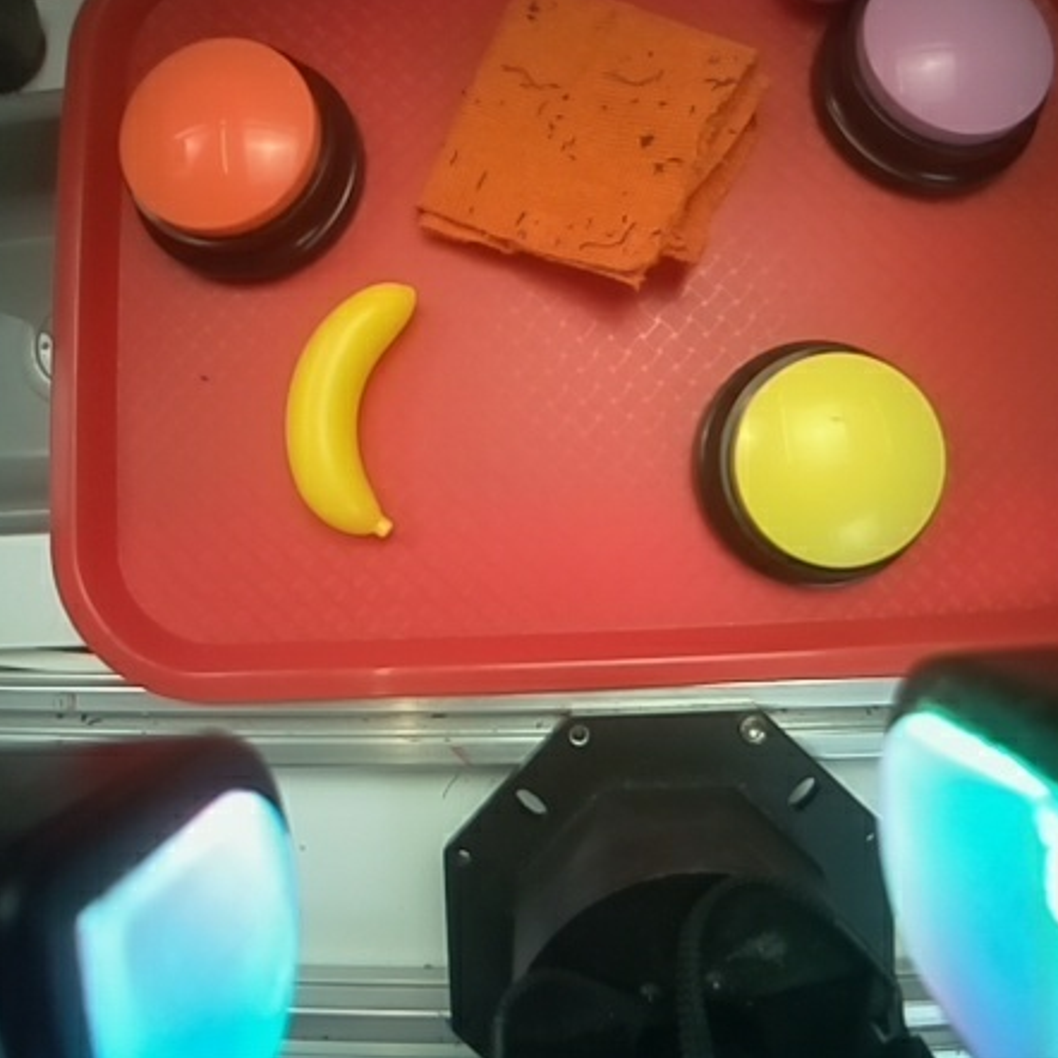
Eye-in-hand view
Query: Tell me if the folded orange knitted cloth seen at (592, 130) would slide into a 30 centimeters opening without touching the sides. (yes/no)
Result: Yes
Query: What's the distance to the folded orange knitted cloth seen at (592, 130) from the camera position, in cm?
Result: 27.2
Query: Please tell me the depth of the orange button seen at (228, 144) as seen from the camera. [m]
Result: 0.264
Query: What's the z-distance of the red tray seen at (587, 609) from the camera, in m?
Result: 0.287
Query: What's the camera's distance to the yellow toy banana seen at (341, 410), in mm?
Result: 271
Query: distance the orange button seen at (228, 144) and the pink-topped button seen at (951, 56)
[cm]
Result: 25.3
